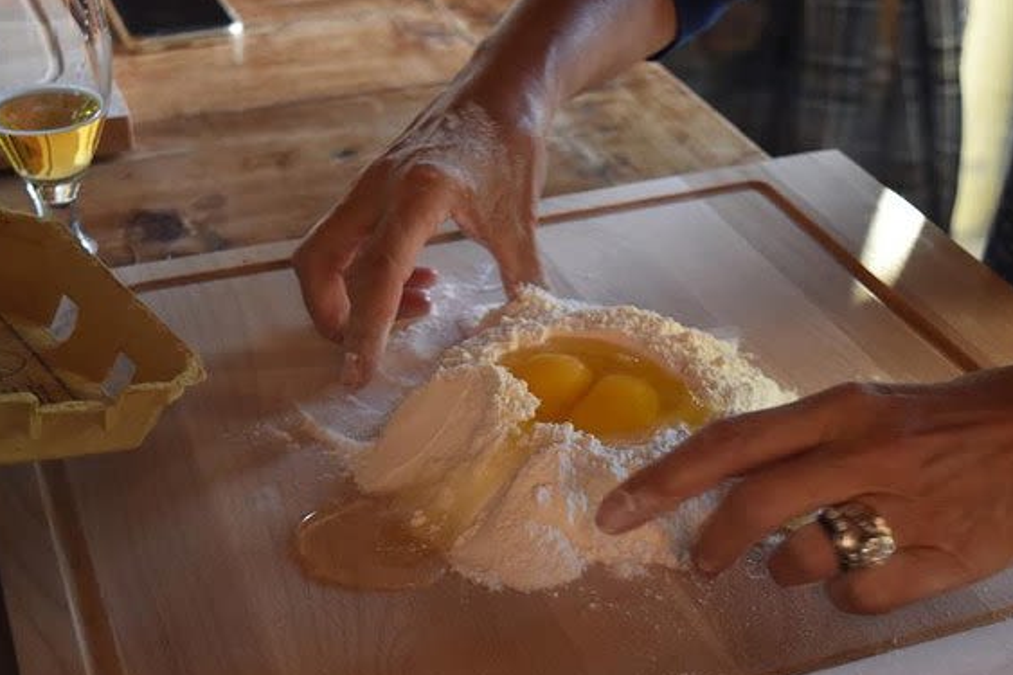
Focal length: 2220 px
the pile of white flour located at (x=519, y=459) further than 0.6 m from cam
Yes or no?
Yes
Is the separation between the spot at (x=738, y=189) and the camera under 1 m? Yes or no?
No
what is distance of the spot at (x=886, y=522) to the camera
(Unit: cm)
105.2 cm
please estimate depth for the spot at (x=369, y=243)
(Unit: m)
1.242 m
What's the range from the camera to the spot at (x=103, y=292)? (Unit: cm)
112.5 cm
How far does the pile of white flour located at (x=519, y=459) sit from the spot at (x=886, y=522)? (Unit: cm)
18.8 cm
